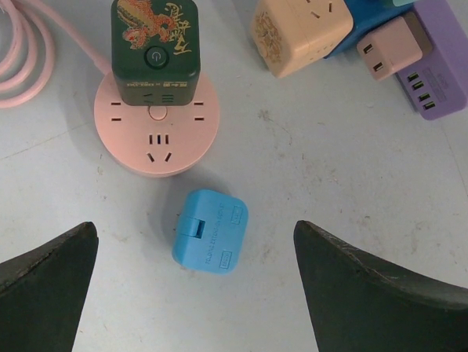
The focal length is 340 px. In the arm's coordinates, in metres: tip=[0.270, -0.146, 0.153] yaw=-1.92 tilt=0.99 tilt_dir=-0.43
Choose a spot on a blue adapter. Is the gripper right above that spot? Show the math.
Blue adapter: at (213, 220)
Going straight down, the gripper lands at: (178, 226)
Offset right in the picture: about 0.029 m
Offset up in the picture: about 0.005 m
Picture right, in the arm's axes = (cos(yaw), sin(yaw)) = (cos(-1.92), sin(-1.92)) = (-0.342, -0.940)
Picture up, in the arm's axes = (-sin(yaw), cos(yaw)) = (0.940, -0.342)
Move = offset right * picture right + offset up * picture up = 0.029 * (-0.342, -0.940) + 0.005 * (0.940, -0.342) = (-0.005, -0.029) m
Target = tip + move = (0.270, -0.146) + (-0.005, -0.029) = (0.265, -0.175) m
Length of the move = sqrt((-0.005)^2 + (-0.029)^2) = 0.029 m
Lined up (within 0.02 m)? 0.029 >= 0.02, so no
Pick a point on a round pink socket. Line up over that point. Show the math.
Round pink socket: at (157, 137)
Going straight down, the gripper lands at: (178, 226)
Offset right in the picture: about -0.016 m
Offset up in the picture: about 0.071 m
Picture right, in the arm's axes = (cos(yaw), sin(yaw)) = (cos(-1.92), sin(-1.92)) = (-0.342, -0.940)
Picture up, in the arm's axes = (-sin(yaw), cos(yaw)) = (0.940, -0.342)
Move = offset right * picture right + offset up * picture up = -0.016 * (-0.342, -0.940) + 0.071 * (0.940, -0.342) = (0.072, -0.009) m
Target = tip + move = (0.270, -0.146) + (0.072, -0.009) = (0.342, -0.155) m
Length of the move = sqrt(0.072^2 + (-0.009)^2) = 0.073 m
Lined up to begin with (within 0.02 m)? 0.073 >= 0.02, so no
